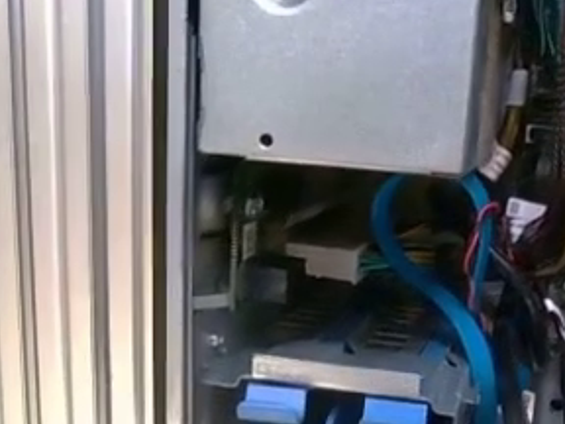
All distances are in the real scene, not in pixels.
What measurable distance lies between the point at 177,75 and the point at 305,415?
90mm

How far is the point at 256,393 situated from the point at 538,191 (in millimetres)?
132

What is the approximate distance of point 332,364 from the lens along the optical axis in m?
0.196

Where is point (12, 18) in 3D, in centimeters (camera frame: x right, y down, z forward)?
(-12.3, -8.8, 39.4)

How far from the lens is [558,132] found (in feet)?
0.737

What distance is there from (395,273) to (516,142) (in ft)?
0.295

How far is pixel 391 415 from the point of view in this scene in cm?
18.8

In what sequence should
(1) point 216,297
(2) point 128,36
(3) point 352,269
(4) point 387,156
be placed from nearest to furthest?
(4) point 387,156 → (1) point 216,297 → (3) point 352,269 → (2) point 128,36

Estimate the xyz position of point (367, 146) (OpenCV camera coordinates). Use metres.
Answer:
(0.019, -0.014, 0.176)

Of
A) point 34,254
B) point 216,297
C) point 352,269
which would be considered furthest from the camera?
point 34,254

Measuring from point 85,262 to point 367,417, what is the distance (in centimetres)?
23.8

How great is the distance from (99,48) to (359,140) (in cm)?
23.4

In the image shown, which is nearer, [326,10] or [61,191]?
[326,10]

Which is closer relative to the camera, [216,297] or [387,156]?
[387,156]

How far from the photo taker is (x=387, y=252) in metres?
0.251

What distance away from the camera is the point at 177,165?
18.6cm

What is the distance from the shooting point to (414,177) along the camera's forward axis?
25.9 centimetres

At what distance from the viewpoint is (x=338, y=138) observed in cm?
17.8

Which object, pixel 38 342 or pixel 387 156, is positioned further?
pixel 38 342

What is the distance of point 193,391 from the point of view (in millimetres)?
205

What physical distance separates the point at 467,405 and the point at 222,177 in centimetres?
9.2

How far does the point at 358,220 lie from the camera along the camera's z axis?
267mm

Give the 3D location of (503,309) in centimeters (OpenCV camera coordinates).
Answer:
(7.1, 3.1, 24.2)
